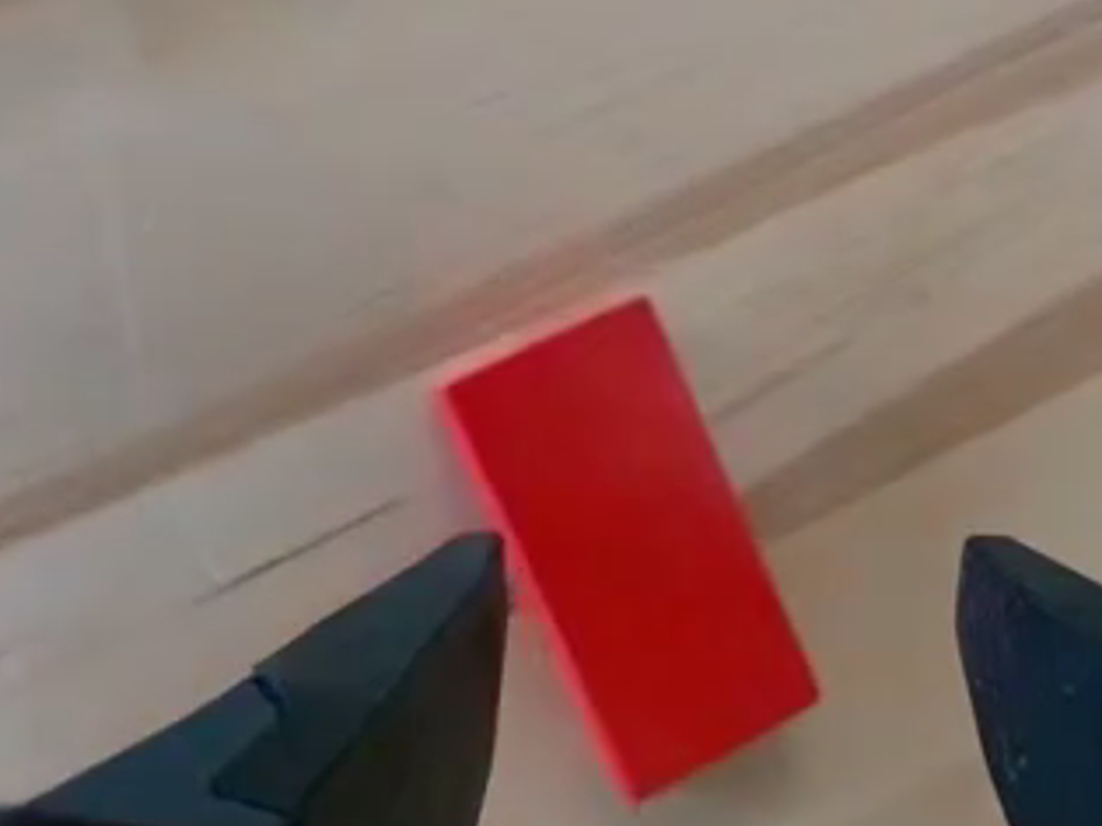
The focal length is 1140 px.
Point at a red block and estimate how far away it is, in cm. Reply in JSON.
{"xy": [645, 582], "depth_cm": 14.7}
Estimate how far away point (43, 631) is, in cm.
14.1
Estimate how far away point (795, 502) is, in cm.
16.7
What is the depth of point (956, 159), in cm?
17.6
